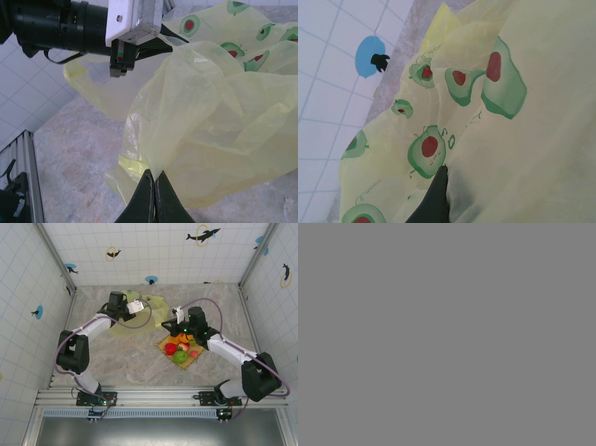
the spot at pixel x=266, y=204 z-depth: 8.6 in
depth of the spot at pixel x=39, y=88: 24.7 in
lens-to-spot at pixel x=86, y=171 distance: 15.5 in
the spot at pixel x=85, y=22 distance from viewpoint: 7.8 in
